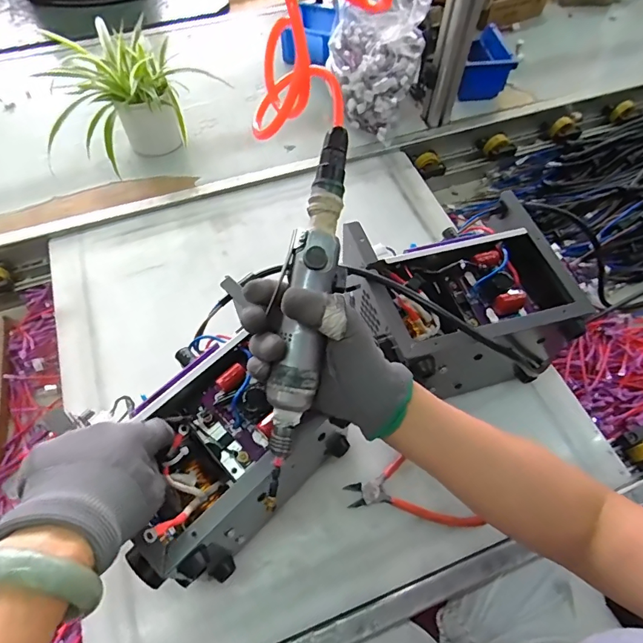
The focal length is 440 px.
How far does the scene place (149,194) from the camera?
28.40 inches

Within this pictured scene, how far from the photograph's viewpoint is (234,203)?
714 mm

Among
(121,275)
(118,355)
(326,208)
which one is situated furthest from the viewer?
(121,275)

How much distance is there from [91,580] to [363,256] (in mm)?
354

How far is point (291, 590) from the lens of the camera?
17.65 inches

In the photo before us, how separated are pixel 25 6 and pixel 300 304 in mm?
1150

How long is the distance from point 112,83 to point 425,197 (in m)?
0.515

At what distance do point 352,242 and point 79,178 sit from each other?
0.503 m

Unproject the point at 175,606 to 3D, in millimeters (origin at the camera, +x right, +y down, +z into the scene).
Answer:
(-146, 285, 443)

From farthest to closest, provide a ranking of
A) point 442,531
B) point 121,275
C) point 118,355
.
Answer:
point 121,275
point 118,355
point 442,531

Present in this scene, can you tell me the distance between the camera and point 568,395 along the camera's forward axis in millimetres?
546

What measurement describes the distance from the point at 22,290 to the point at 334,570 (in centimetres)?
59.0

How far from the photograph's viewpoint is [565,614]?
503 mm

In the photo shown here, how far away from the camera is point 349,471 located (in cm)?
49.1

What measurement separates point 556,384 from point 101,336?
592 millimetres

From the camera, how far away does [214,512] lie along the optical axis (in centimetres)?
34.3

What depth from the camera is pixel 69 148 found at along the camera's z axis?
2.274 ft

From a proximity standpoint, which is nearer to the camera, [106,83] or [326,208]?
[326,208]

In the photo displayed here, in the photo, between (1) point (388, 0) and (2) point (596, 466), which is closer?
(1) point (388, 0)

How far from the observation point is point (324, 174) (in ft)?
1.186

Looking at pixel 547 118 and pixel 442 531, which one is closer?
pixel 442 531

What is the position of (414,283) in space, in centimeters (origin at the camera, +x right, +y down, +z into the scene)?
(9.5, -3.9, 45.3)

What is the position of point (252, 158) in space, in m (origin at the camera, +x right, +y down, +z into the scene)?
(-0.119, -0.279, 0.759)
